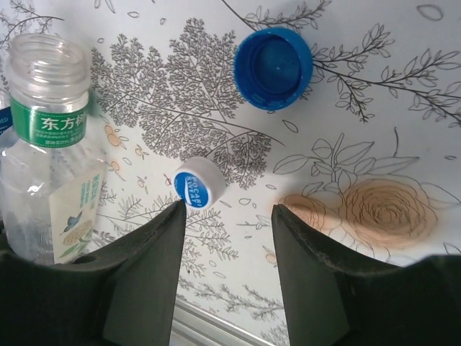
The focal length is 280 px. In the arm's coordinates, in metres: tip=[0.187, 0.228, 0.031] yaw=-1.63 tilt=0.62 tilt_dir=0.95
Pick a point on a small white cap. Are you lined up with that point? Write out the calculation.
Small white cap: at (197, 182)
Spot straight below the gripper: (247, 189)
Gap right in the picture: about -0.023 m
Gap up in the picture: about 0.006 m
Picture right, in the arm's axes = (cos(yaw), sin(yaw)) = (cos(-1.63), sin(-1.63)) = (-0.059, -0.998)
Picture up, in the arm's axes = (-sin(yaw), cos(yaw)) = (0.998, -0.059)
Move = gap right * picture right + gap up * picture up = -0.023 * (-0.059, -0.998) + 0.006 * (0.998, -0.059) = (0.007, 0.023) m
New position = tip + move = (0.187, 0.228) + (0.007, 0.023) = (0.194, 0.251) m
Length of the move = sqrt(0.007^2 + 0.023^2) = 0.024 m
Lined up (within 0.02 m)? 0.024 >= 0.02, so no
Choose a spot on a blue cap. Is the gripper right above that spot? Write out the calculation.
Blue cap: at (273, 68)
Spot straight below the gripper: (247, 189)
Gap right in the picture: about 0.012 m
Gap up in the picture: about 0.069 m
Picture right, in the arm's axes = (cos(yaw), sin(yaw)) = (cos(-1.63), sin(-1.63)) = (-0.059, -0.998)
Picture up, in the arm's axes = (-sin(yaw), cos(yaw)) = (0.998, -0.059)
Move = gap right * picture right + gap up * picture up = 0.012 * (-0.059, -0.998) + 0.069 * (0.998, -0.059) = (0.068, -0.016) m
New position = tip + move = (0.187, 0.228) + (0.068, -0.016) = (0.255, 0.212) m
Length of the move = sqrt(0.068^2 + (-0.016)^2) = 0.070 m
Lined up (within 0.02 m)? 0.070 >= 0.02, so no
